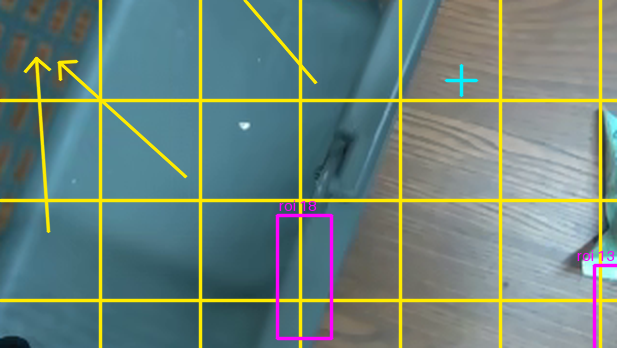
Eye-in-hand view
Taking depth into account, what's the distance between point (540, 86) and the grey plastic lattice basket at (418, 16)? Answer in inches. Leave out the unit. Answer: 11.6
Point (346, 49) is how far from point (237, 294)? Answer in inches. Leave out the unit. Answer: 7.7
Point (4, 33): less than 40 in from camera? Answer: Yes.
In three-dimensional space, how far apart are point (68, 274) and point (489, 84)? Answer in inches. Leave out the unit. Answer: 13.6
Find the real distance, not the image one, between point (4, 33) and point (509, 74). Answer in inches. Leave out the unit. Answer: 13.6
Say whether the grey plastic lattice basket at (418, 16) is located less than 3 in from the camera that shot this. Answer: No.
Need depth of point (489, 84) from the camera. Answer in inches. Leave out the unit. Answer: 18.1
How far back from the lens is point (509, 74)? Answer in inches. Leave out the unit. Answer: 18.0
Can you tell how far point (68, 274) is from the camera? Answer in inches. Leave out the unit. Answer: 19.3
